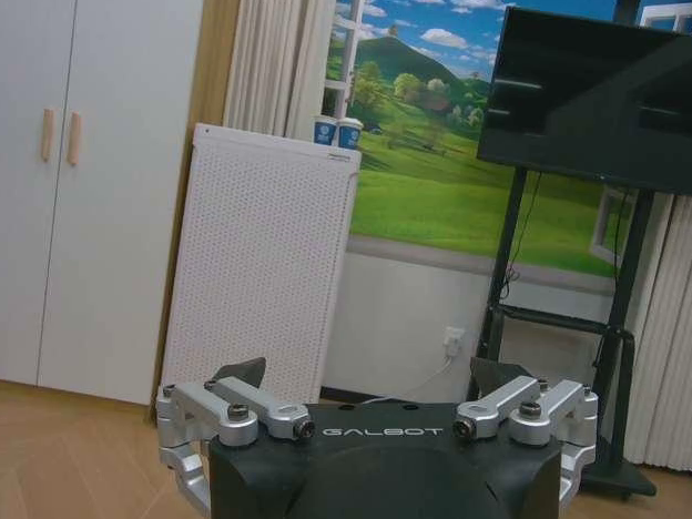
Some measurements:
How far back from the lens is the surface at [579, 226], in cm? Estimated at 191.8 cm.
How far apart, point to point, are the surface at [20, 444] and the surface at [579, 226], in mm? roughly 2219 mm
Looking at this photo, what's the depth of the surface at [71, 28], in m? Close to 1.397 m.
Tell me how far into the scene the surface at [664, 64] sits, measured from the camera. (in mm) About 1603 mm from the camera.
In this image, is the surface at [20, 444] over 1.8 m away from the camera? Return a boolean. False
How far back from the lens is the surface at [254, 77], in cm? About 174.5 cm.
